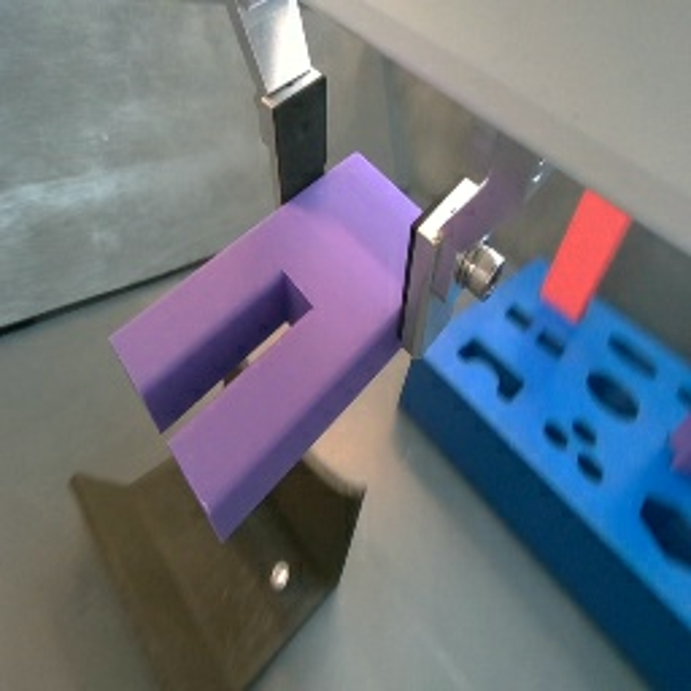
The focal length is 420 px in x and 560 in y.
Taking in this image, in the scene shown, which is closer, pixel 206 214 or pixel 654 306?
pixel 206 214

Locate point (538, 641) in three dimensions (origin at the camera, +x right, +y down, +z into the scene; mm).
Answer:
(127, 141, 265)

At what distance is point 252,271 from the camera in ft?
0.456

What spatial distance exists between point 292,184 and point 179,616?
176 mm

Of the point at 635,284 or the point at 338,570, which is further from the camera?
the point at 635,284

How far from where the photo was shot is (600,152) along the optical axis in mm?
62

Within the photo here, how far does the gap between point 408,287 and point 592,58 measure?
6.8 cm

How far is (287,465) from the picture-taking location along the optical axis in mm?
127

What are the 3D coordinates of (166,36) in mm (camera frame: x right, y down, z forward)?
(-174, -235, 424)

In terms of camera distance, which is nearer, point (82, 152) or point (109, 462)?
point (109, 462)

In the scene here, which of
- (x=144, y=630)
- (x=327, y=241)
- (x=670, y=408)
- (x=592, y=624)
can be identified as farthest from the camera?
(x=670, y=408)

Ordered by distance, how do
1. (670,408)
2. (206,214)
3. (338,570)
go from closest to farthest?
(338,570)
(670,408)
(206,214)

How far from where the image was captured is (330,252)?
0.142 metres

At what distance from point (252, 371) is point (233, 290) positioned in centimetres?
2.4

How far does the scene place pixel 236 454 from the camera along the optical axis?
0.370 ft

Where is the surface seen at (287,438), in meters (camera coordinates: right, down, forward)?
(-0.014, 0.020, 0.119)

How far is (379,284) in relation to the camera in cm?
13.7

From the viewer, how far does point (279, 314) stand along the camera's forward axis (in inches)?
5.88

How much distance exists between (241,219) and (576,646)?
1.318ft

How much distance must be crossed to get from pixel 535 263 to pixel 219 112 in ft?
1.199

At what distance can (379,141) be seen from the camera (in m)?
0.601

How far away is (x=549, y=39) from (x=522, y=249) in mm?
537

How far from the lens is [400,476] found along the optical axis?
320 millimetres
